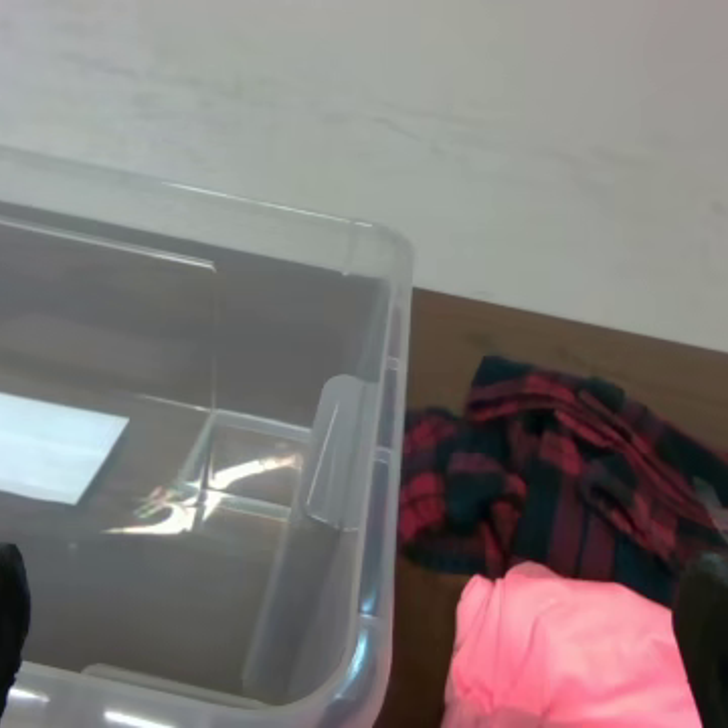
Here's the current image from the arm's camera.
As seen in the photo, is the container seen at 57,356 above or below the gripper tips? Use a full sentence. The container seen at 57,356 appears above the gripper tips in the photo.
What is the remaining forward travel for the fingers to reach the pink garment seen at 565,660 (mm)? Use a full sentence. Projected onto the approach axis, the distance from the fingertips to the pink garment seen at 565,660 comes to 105 millimeters.
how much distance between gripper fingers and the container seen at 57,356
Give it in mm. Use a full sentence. The straight-line distance between the gripper tips and the container seen at 57,356 is 334 millimeters.
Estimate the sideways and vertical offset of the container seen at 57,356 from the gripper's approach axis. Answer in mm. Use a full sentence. The sideways and vertical offset from the gripper's axis to the container seen at 57,356 is 172 millimeters left and 84 millimeters down.
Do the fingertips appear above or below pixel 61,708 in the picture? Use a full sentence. The fingertips appear above pixel 61,708 in the picture.
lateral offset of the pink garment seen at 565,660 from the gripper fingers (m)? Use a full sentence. The TCP must translate sideways to align with the pink garment seen at 565,660, by 0.080 meters right.
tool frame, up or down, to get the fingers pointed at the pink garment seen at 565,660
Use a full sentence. For pointing at the pink garment seen at 565,660, the required vertical shift in the gripper frame is down.
